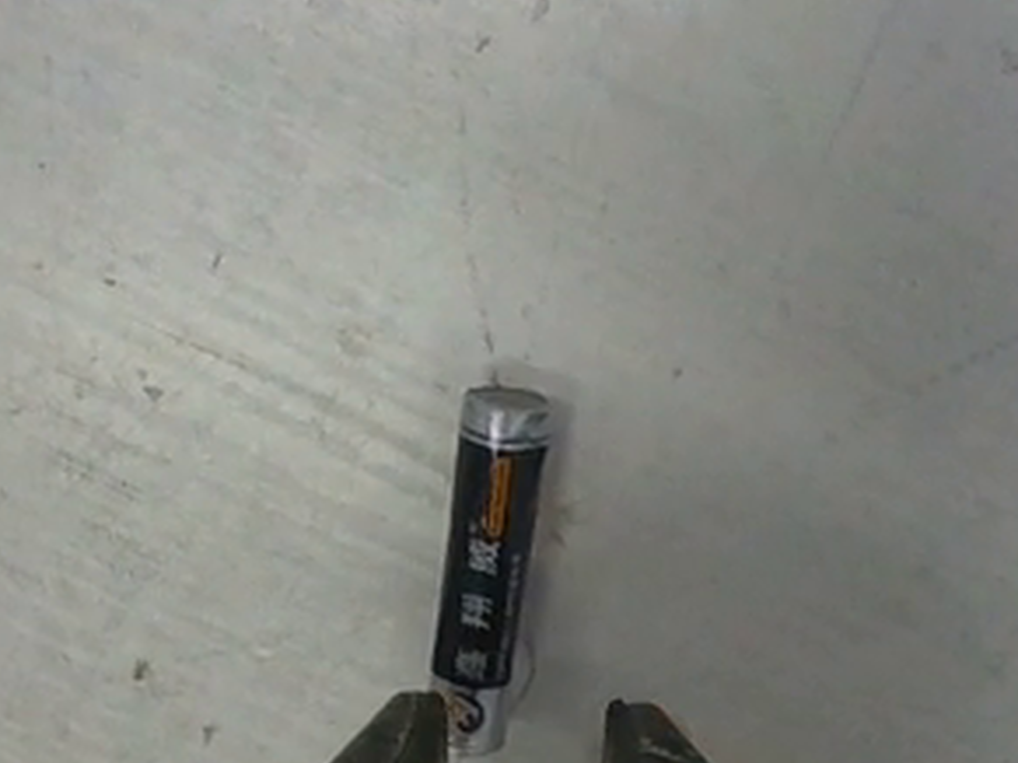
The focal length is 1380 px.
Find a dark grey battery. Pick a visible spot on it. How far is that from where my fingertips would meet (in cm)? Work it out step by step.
Where the fingertips would meet: at (518, 725), depth ≈ 14.9 cm
Dark grey battery: at (502, 418), depth ≈ 14.6 cm
Ahead = object depth − fingertip depth = 14.6 − 14.9 = -0.3 cm
Right of the fingertips ≈ -0.2 cm
Down from the fingertips ≈ -3.3 cm
Distance = √(ahead² + right² + down²) = √((-0.3)² + (-0.2)² + (-3.3)²) = 3.3 cm
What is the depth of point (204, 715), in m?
0.17
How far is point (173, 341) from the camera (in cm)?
15.6
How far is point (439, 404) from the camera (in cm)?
15.5
